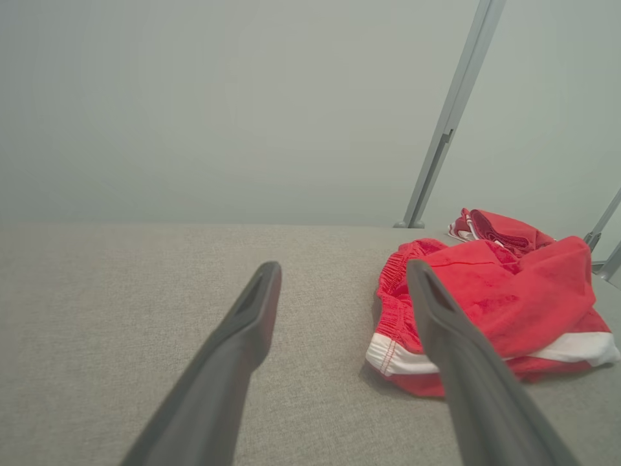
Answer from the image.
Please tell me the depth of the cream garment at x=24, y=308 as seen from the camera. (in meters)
no cream garment visible

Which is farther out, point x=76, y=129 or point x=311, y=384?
point x=76, y=129

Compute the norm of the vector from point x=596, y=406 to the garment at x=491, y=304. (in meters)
0.138

